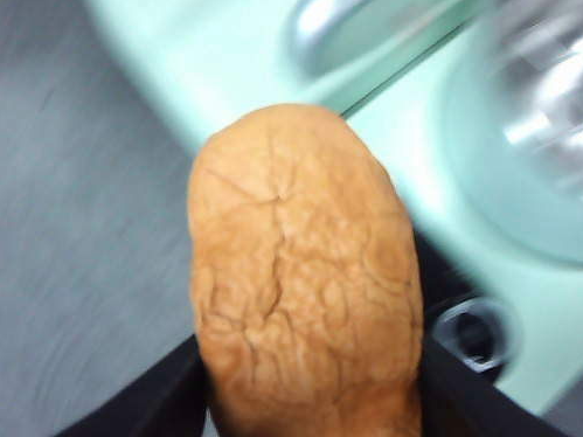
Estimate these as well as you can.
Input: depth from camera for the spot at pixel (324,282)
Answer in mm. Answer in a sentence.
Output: Relative to the camera, the spot at pixel (324,282) sits at a depth of 100 millimeters.
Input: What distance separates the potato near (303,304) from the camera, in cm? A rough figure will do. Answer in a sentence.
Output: Measured from the camera, the potato near (303,304) is 10 centimeters away.
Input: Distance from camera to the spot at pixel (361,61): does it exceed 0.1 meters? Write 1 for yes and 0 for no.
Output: 1
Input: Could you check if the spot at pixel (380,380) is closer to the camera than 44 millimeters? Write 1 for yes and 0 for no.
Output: 0
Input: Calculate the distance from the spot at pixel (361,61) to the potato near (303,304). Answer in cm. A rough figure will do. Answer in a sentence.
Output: The 3D distance between the spot at pixel (361,61) and the potato near (303,304) comes to 20 centimeters.
